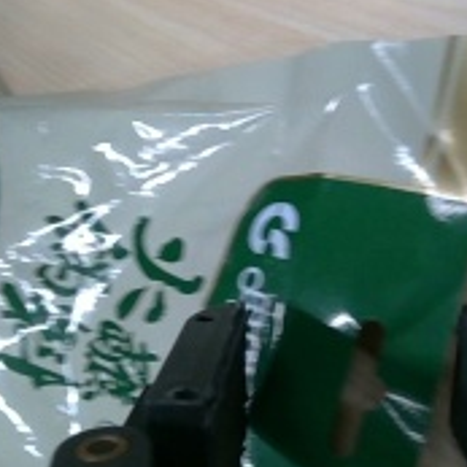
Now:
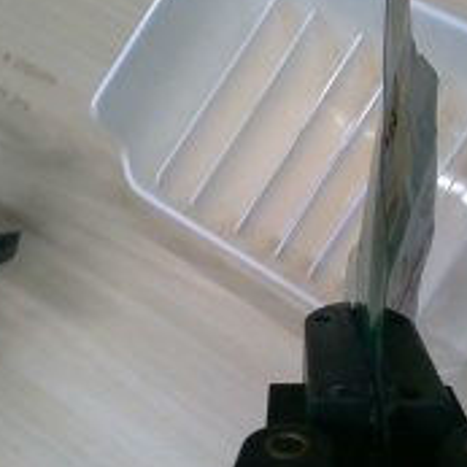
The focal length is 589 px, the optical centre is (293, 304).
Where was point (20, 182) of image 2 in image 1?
out of view
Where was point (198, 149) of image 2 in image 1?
out of view
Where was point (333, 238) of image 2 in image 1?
out of view
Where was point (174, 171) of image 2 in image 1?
out of view
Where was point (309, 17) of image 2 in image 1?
out of view
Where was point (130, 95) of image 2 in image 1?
out of view
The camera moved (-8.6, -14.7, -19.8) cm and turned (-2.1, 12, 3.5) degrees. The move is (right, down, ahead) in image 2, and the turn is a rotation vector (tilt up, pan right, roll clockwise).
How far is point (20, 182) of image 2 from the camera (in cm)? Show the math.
In image 1: out of view, so can't triangulate
Estimated depth ~ 41.1 cm
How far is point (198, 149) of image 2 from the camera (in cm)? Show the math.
In image 1: out of view, so can't triangulate
Estimated depth ~ 32.0 cm
